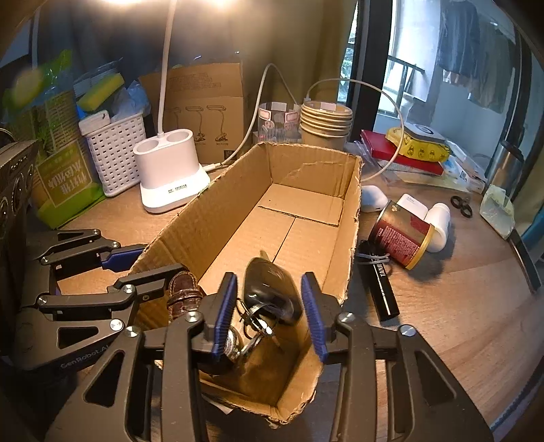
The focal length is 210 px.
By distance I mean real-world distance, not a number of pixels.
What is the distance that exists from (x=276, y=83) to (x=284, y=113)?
16.4 centimetres

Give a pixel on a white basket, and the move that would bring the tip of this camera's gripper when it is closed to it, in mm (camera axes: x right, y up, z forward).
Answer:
(116, 156), offset (-230, 134, 112)

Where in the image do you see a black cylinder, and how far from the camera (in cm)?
(384, 292), 16.5 cm

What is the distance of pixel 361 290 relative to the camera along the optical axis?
18.5cm

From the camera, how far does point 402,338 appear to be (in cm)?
6.0

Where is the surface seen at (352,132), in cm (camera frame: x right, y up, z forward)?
(22.7, 24.5, 50.4)

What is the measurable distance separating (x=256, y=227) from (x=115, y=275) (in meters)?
0.175

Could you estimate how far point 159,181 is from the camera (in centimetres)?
26.8

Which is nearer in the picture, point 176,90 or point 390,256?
point 390,256

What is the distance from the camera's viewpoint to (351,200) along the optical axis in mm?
202

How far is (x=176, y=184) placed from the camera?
27.8cm

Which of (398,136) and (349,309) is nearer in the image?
(349,309)

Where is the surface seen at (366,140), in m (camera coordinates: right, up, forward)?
(0.199, 0.167, 0.374)

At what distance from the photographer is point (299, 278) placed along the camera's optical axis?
0.192 meters

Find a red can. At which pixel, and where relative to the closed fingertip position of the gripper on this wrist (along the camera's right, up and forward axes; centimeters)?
(401, 235), offset (13.1, 2.4, 5.0)

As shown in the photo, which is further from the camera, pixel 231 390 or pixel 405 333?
pixel 231 390

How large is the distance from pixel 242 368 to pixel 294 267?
0.353 feet

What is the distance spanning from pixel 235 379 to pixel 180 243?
4.63 inches

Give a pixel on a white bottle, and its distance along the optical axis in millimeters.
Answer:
(440, 228), 190 millimeters

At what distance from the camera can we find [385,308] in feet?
0.512

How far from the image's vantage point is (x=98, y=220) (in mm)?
236
